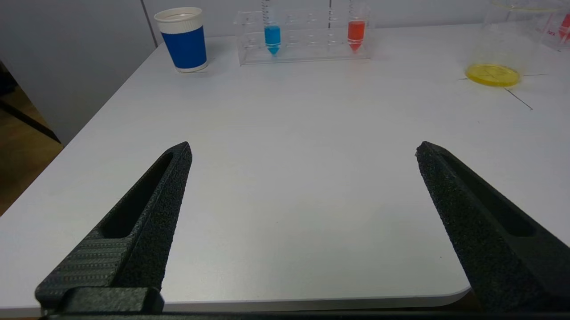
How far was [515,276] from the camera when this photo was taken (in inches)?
2.67

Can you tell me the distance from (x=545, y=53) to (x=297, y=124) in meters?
0.48

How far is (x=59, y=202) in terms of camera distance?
29.2cm

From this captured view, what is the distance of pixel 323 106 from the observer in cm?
40.6

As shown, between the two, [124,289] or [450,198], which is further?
[450,198]

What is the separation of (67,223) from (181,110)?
0.676ft

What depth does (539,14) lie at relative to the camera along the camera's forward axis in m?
0.38

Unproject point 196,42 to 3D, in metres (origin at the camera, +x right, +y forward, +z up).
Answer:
(-0.145, 0.484, 0.197)

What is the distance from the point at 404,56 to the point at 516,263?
53.1 centimetres

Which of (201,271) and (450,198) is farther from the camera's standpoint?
(201,271)

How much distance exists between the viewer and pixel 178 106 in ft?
1.40

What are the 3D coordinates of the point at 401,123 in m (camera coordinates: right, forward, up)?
(0.152, 0.364, 0.043)

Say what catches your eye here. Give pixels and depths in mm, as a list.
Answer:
- blue tube (272, 37): 506 mm

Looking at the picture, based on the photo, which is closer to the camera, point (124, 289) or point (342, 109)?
point (124, 289)

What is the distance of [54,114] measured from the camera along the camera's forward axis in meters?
0.86

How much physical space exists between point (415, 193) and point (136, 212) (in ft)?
0.84

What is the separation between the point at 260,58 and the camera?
0.54 metres

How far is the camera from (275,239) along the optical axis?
24.5 cm
